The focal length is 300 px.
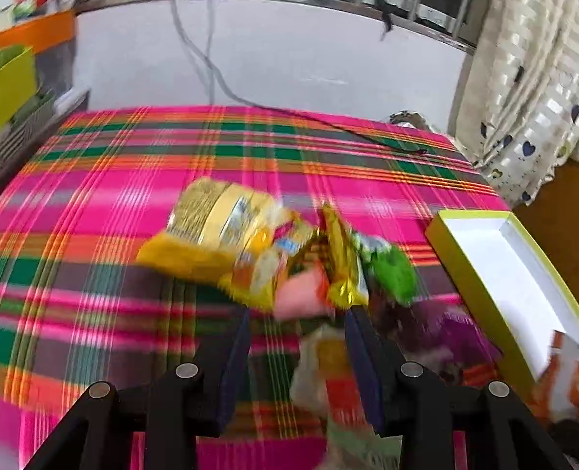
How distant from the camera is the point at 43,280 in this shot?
19.4 cm

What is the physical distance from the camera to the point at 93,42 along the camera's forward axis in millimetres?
497

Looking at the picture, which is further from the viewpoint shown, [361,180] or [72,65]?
[72,65]

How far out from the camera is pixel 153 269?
22.9cm

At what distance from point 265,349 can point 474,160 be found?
81.1 cm

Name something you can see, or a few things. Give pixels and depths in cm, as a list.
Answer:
- yellow bag [214, 231]: 20.6 cm
- tray [512, 270]: 28.8 cm
- green label [346, 406]: 12.1 cm
- pink pack [302, 294]: 19.6 cm

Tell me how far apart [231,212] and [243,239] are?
0.072 ft

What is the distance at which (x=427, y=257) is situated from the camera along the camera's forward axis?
11.29 inches

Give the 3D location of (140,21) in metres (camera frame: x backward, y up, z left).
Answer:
(-0.496, 0.492, 0.345)

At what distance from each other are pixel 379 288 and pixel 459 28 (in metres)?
0.805

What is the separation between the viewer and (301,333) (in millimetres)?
210

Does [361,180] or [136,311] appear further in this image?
[361,180]

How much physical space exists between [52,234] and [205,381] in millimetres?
268

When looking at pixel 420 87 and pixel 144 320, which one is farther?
pixel 420 87

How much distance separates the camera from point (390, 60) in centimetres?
62.4

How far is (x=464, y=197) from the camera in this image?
393 mm

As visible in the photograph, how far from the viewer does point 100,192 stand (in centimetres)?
28.3

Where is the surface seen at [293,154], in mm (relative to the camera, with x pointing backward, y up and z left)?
(-391, 108, -5)
